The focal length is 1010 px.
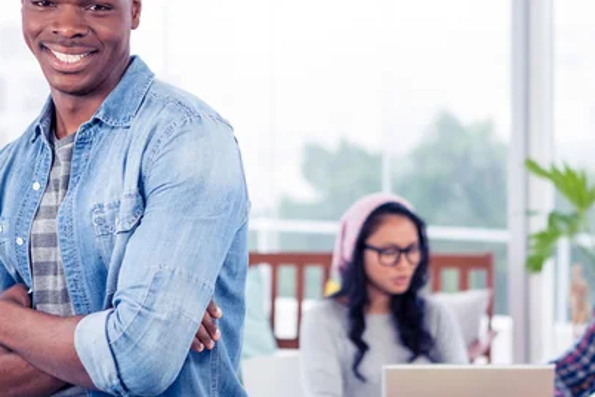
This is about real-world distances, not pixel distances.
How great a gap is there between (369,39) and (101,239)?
3.68 meters

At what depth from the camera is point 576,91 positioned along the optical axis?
476cm

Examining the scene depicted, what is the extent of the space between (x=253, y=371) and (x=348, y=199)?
214cm

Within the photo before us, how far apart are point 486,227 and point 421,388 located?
2.69 metres

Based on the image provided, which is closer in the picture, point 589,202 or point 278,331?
point 589,202

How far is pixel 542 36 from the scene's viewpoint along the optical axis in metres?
4.34

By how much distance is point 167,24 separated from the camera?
495 centimetres

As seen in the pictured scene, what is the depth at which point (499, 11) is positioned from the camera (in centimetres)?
458

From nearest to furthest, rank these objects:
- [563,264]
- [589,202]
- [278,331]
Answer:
[589,202] < [563,264] < [278,331]

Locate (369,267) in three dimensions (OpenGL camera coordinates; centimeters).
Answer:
(21, -20, -298)

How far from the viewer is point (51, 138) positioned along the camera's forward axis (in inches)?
57.5

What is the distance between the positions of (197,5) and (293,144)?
86cm

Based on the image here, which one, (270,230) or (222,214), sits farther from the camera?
(270,230)

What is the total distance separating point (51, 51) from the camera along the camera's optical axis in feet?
4.48

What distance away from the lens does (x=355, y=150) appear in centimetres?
510

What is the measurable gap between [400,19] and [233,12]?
2.70 ft

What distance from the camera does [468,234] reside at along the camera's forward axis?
15.8 ft

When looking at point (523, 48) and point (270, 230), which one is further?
point (270, 230)

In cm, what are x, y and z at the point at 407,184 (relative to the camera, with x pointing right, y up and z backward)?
(53, 7, -488)

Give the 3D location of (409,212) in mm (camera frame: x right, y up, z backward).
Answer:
(341, -43, -3077)

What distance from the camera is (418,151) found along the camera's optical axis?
192 inches

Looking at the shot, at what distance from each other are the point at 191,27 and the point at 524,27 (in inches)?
64.0

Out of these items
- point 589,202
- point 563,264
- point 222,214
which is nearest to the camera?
point 222,214
